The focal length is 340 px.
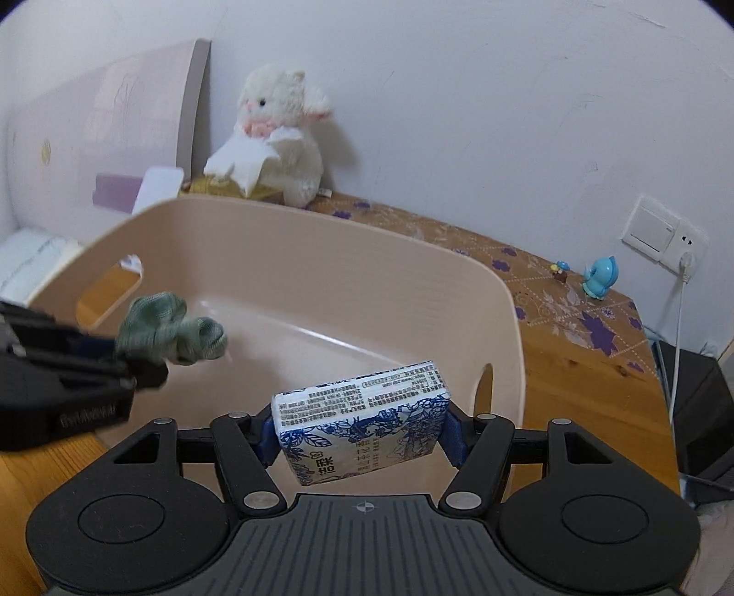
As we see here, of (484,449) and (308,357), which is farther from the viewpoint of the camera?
(308,357)

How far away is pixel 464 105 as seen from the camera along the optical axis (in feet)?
1.303

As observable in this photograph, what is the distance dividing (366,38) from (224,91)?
27.4 cm

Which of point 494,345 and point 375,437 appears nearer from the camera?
point 375,437

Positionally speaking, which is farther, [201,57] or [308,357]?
[201,57]

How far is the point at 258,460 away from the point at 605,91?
1.781 ft

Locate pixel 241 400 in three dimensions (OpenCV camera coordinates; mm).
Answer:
(-95, 64, 247)

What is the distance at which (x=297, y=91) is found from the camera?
1.265ft

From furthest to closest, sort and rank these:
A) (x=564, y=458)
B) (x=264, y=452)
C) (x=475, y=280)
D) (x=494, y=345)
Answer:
1. (x=475, y=280)
2. (x=494, y=345)
3. (x=264, y=452)
4. (x=564, y=458)

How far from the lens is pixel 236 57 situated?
0.427 metres

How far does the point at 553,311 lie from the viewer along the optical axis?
1.285 feet

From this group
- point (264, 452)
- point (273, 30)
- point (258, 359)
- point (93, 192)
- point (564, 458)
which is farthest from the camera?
point (93, 192)

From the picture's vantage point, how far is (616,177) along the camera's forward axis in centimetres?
36.8

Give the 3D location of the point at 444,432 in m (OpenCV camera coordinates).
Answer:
(0.028, 0.041, 0.115)

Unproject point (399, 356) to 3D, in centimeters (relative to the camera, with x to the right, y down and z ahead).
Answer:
(3.0, 3.3, 29.3)

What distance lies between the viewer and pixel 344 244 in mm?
249

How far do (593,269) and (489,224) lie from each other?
0.179 meters

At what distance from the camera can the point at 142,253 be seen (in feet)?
0.810

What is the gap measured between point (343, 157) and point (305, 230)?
0.323 meters

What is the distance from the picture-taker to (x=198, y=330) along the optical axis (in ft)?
0.617

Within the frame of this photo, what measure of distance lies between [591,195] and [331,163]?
416 mm

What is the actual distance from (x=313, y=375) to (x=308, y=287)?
7.3 cm

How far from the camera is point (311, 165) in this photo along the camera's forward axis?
1.531ft
